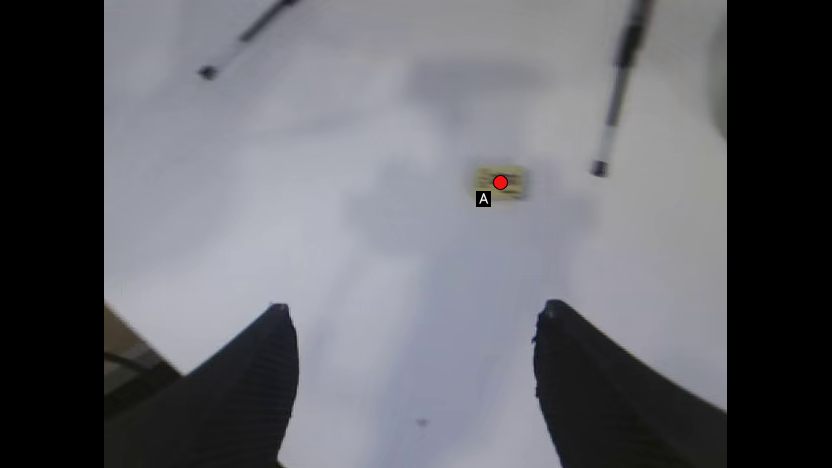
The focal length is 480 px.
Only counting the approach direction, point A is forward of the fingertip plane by 20 cm.
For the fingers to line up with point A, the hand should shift 6 cm to the right.
